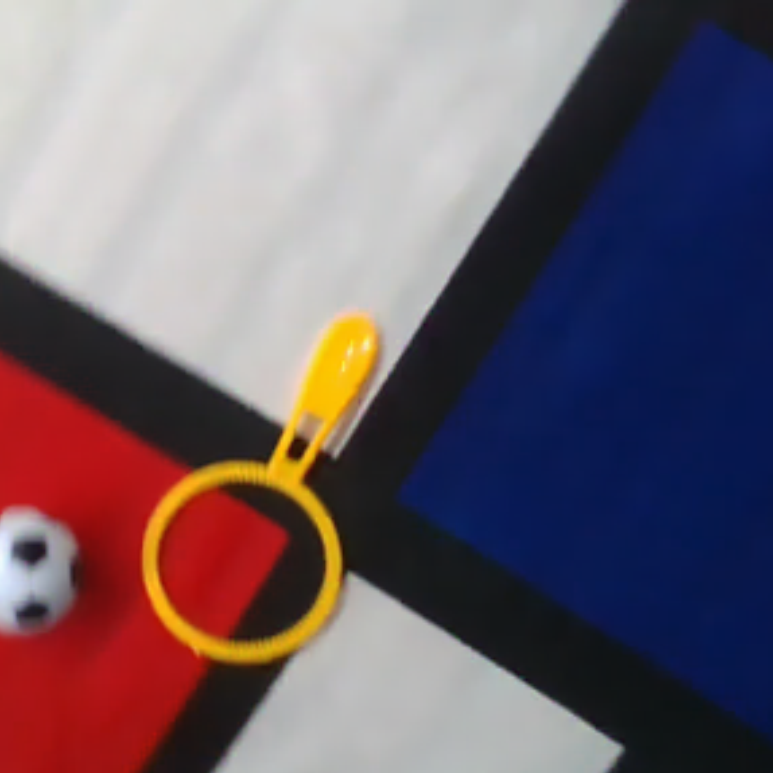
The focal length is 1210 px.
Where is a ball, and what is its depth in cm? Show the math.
Location: (17, 572)
Edge pixels: (18, 507), (18, 634)
Size in pixels = 634 - 507 = 127 px
Real size: about 3.6 cm
Depth = focal length * real size / size in pixels = 1210 * 3.6 / 127 = 34.3 cm
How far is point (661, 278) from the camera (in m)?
0.347
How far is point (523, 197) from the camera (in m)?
0.347
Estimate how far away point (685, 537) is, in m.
0.356
